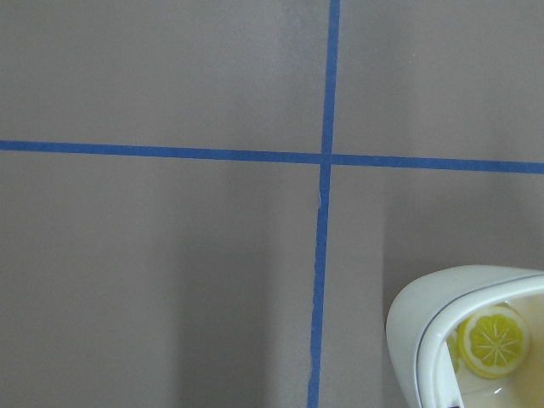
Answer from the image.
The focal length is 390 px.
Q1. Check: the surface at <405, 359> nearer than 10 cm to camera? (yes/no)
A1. No

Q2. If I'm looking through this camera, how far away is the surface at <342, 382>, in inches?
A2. ~14.1 in

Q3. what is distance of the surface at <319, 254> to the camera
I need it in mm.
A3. ~368 mm

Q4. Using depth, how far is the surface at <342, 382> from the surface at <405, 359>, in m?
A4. ~0.115 m

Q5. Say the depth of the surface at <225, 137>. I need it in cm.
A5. ~38.3 cm

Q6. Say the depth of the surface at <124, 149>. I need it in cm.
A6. ~39.1 cm

